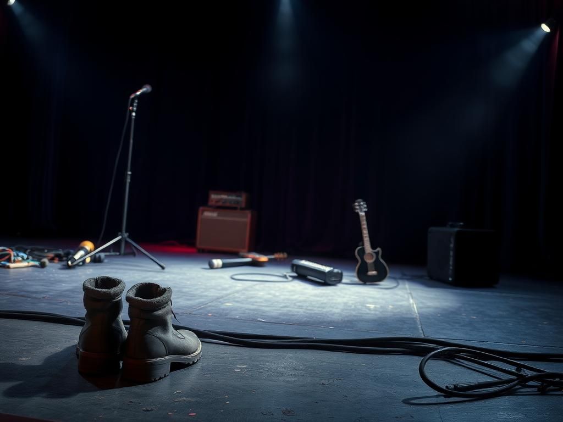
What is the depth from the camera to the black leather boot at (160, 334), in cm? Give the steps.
Edges: (151, 282), (151, 382)
True size parallel to the image plane ≈ 26.3 cm
Size in the image = 382 - 282 = 100 px
Focal length ≈ 460 px
Depth = focal length × true size / size in the image = 460 × 26.3 / 100 = 121.0 cm
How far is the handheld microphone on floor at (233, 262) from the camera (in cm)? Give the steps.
Edges: (208, 264), (252, 262)
True size parallel to the image plane ≈ 38.1 cm
Size in the image = √((252 - 208)² + (264 - 262)²) = 44 px
Depth = focal length × true size / size in the image = 460 × 38.1 / 44 = 398.3 cm
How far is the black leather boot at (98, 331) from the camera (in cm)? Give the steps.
Edges: (107, 276), (97, 375)
True size parallel to the image plane ≈ 26.5 cm
Size in the image = √((107 - 97)² + (375 - 276)²) = 100 px
Depth = focal length × true size / size in the image = 460 × 26.5 / 100 = 121.9 cm
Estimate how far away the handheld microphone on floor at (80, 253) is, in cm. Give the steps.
Edges: (90, 240), (69, 266)
True size parallel to the image plane ≈ 25.3 cm
Size in the image = √((90 - 69)² + (266 - 240)²) = 33 px
Depth = focal length × true size / size in the image = 460 × 25.3 / 33 = 352.7 cm
